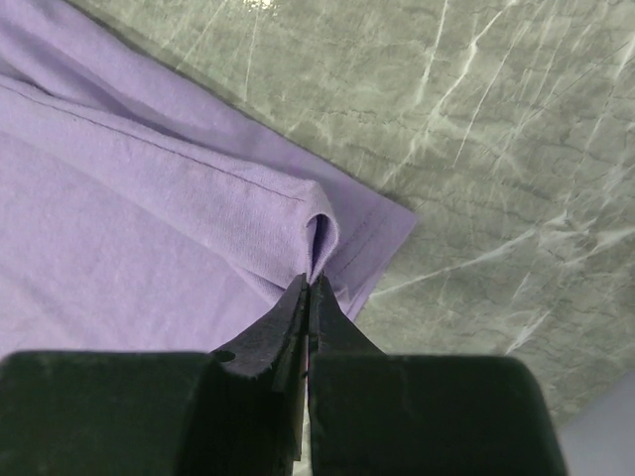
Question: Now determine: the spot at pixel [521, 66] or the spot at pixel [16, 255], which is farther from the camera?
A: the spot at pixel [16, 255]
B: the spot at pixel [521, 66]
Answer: A

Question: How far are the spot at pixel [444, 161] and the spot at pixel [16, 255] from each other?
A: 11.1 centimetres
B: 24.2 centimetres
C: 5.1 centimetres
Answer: B

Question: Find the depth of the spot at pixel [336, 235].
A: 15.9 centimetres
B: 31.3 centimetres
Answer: A

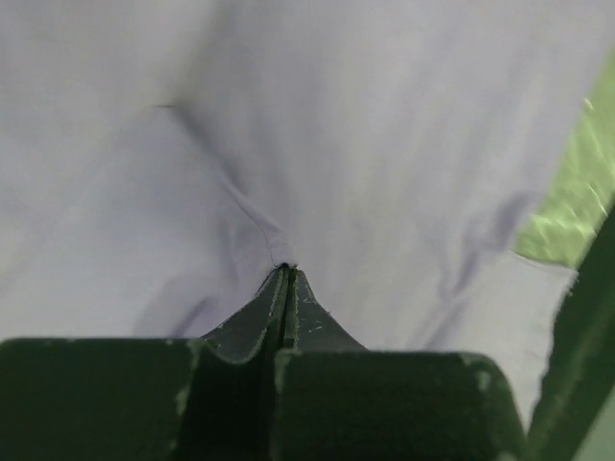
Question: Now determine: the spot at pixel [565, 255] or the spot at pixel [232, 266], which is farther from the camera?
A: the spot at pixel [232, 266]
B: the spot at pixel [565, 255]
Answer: B

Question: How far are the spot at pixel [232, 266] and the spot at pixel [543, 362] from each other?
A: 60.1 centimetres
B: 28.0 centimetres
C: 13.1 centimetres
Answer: B

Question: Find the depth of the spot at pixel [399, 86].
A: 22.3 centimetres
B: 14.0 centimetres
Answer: A

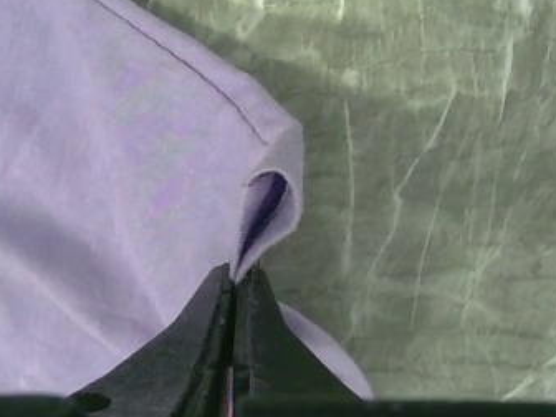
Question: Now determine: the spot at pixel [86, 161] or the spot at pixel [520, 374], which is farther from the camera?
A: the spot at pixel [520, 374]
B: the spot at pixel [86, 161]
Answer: A

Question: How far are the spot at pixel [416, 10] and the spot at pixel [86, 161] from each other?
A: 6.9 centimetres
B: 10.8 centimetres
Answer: B

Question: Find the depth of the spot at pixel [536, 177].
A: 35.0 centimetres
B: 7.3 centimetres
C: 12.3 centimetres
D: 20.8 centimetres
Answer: D

